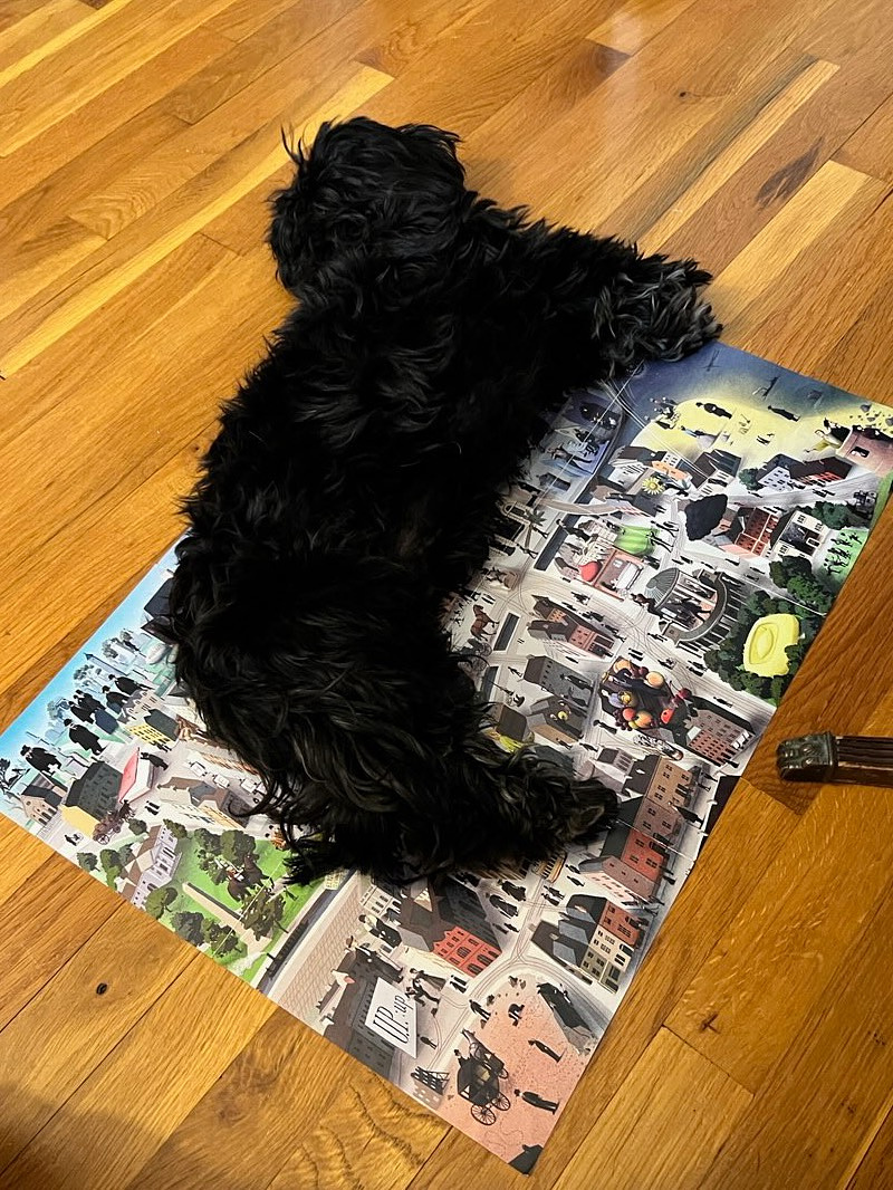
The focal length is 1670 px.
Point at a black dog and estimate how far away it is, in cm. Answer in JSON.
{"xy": [396, 500], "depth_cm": 127.8}
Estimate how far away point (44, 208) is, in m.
1.594
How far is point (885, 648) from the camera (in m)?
1.281
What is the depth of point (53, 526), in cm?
139.5
